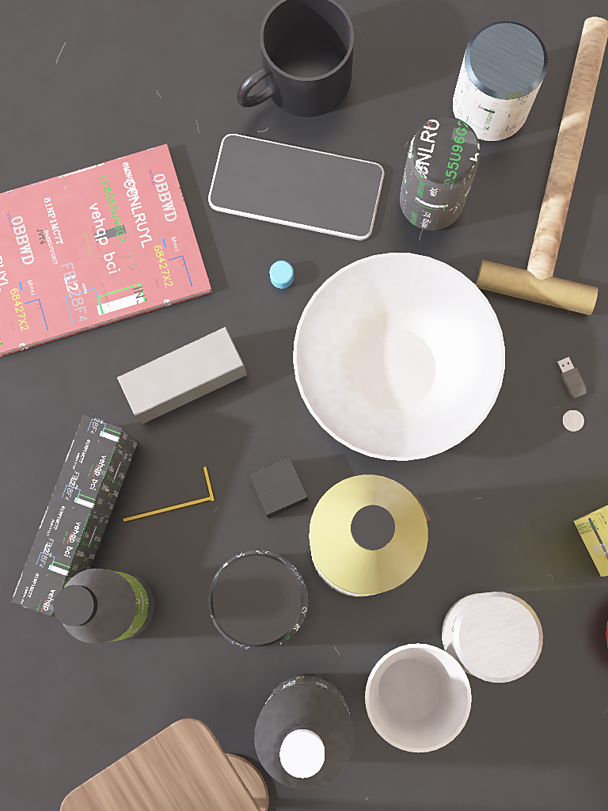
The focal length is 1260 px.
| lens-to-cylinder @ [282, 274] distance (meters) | 1.184 |
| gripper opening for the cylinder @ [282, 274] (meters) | 0.022 |
